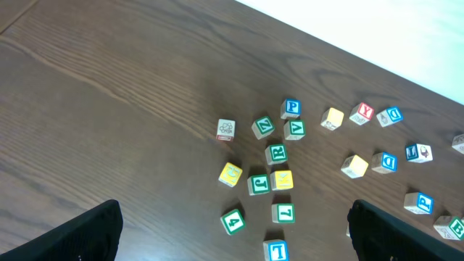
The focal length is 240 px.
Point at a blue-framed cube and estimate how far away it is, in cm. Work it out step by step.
Position in the image: (291, 107)
Edge pixels: (280, 109), (301, 109)
Apparent size = 301 - 280 = 21 px
Physical size: about 3.9 cm
Depth = focal length * physical size / apparent size = 240 * 3.9 / 21 = 44.6 cm
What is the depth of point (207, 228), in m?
0.39
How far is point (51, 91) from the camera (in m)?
0.43
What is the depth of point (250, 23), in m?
0.55
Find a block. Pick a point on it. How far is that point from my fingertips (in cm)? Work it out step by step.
Where the fingertips would meet: at (231, 214), depth: about 9.5 cm
Block: at (417, 201), depth: about 42.6 cm
Forward = object depth - fingertip depth = 42.6 - 9.5 = 33.1 cm
Right of the fingertips: about 33.8 cm
Down from the fingertips: about 9.7 cm
Total distance = sqrt(forward^2 + right^2 + down^2) = sqrt(33.1^2 + 33.8^2 + 9.7^2) = 48.3 cm
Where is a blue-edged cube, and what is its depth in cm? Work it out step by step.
Position in the image: (276, 250)
Edge pixels: (264, 250), (287, 250)
Apparent size = 287 - 264 = 23 px
Physical size: about 3.6 cm
Depth = focal length * physical size / apparent size = 240 * 3.6 / 23 = 37.6 cm
